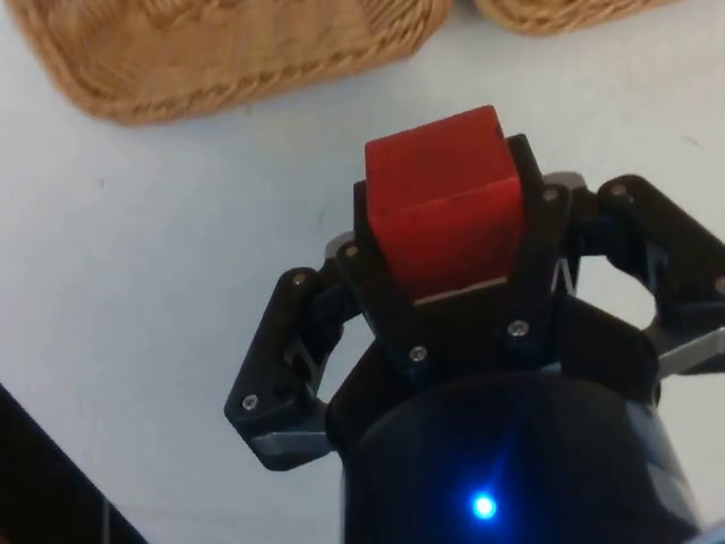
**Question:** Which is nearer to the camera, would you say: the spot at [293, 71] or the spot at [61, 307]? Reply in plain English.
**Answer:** The spot at [293, 71], by the look of it.

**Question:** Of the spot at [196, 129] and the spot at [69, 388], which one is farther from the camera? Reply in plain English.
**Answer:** the spot at [69, 388]

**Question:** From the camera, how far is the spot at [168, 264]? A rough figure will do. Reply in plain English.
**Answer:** It's about 482 mm away.

